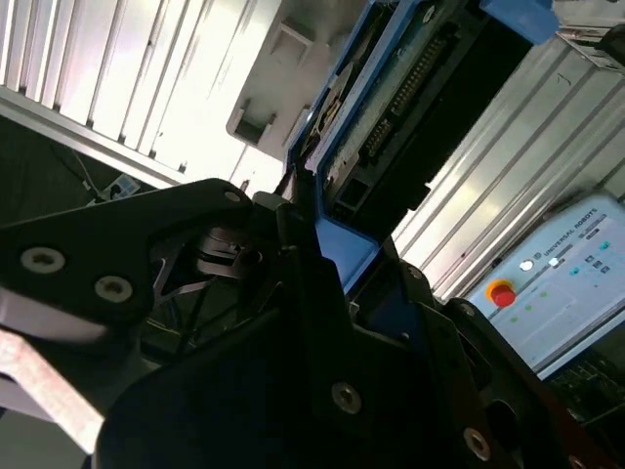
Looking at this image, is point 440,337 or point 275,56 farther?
point 275,56

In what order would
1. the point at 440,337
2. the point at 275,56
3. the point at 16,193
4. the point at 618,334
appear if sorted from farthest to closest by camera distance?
the point at 618,334, the point at 16,193, the point at 275,56, the point at 440,337

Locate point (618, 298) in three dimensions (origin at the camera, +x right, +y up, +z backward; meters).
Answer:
(0.441, -0.094, -0.548)

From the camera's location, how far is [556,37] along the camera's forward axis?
1.356 feet

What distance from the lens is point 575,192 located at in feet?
1.65

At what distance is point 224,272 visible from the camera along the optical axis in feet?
0.35

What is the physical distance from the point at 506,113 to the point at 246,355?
0.48 meters

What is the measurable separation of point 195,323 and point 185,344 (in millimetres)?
111

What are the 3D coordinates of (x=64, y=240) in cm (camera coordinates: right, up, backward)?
(-4.5, -0.1, -7.0)

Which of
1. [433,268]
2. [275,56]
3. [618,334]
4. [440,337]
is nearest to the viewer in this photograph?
[440,337]

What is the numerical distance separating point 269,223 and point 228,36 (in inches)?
15.02

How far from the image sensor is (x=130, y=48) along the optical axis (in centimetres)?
42.7

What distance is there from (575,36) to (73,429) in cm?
48.0

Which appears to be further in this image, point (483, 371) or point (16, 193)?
point (16, 193)

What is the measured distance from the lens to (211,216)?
0.10 m

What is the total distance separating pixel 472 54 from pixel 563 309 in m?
0.58

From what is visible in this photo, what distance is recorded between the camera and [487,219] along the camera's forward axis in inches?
20.65

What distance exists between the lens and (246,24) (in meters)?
0.41

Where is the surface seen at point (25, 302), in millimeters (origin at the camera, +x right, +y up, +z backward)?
(-44, -11, -59)

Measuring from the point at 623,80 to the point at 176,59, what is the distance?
505 mm

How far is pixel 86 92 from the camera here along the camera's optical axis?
45.2cm

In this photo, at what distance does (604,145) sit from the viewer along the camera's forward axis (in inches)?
18.49
